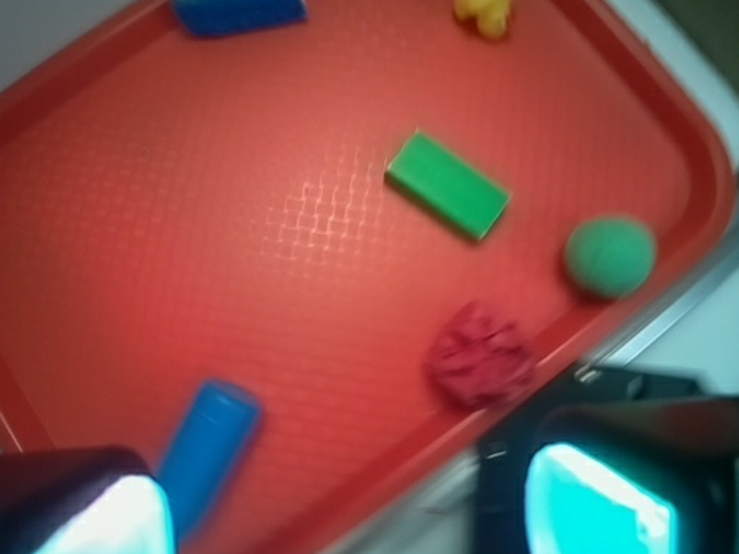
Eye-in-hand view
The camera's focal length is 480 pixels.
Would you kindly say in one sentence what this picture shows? A red tray holds a green rectangular block, a green ball, a crumpled pinkish-red item, blue objects and a small yellow object, with gripper parts at the bottom of the view.
depth from camera for point [48, 223] 282 millimeters.
By how much does the camera's distance to point [514, 9] exceed its distance to the point seen at [210, 445]? 59 millimeters.
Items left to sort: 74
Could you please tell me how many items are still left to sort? 74 items
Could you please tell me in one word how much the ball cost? Unknown
Estimate depth: point [425, 162]. 281 millimeters.
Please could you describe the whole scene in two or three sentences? The camera looks down at a textured red tray with a raised rim, on which several colourful items are spread apart. There is a green block and a green ball, a crumpled pinkish-red item, a blue cylinder, and blue and yellow objects cut off by the top edge. Dark gripper parts with bright cyan areas show along the bottom, and a pale surface is visible beyond the tray.
